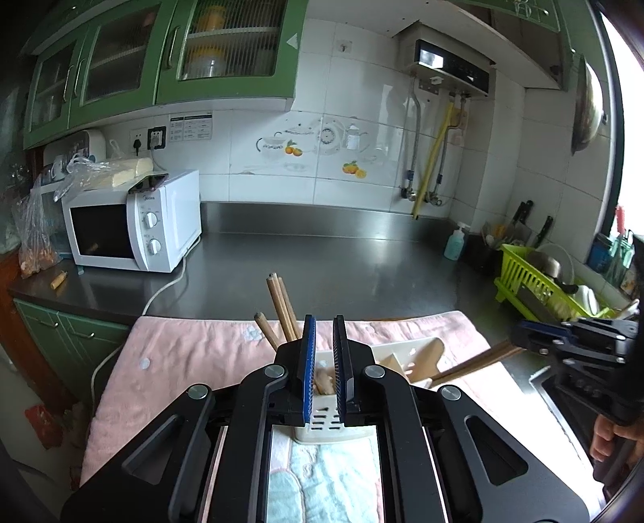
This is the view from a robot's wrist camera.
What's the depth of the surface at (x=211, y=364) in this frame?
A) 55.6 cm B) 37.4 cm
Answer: B
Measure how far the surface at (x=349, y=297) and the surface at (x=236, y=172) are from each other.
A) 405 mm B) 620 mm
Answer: B
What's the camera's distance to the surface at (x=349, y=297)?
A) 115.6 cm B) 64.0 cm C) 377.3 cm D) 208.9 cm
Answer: B
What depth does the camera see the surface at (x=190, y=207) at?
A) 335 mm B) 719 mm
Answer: B
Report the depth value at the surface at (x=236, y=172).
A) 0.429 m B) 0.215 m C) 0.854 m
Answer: C
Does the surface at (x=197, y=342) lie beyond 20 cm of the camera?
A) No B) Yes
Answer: B
